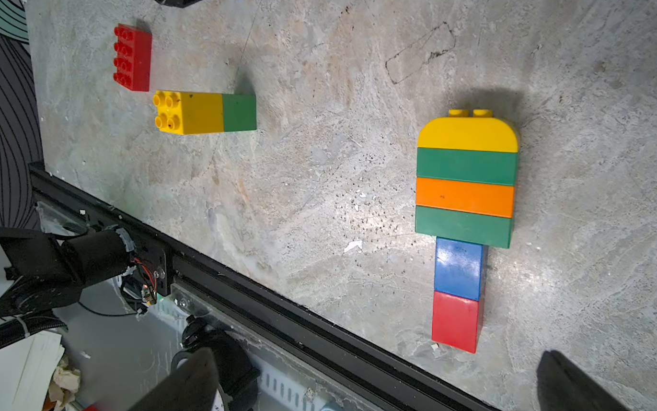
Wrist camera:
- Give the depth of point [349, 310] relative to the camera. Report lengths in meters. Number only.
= 0.320
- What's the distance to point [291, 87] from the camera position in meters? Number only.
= 0.301
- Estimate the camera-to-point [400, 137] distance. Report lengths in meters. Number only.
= 0.251
